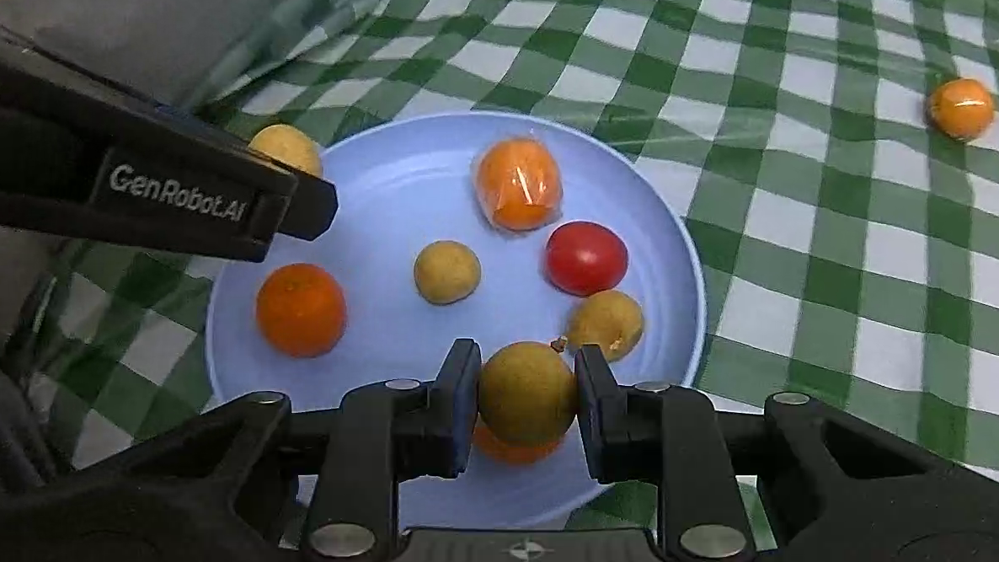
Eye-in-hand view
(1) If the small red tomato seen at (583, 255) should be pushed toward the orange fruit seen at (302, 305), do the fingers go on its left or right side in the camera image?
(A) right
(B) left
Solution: A
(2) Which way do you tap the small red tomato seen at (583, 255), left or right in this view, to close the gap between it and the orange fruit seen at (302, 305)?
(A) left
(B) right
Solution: A
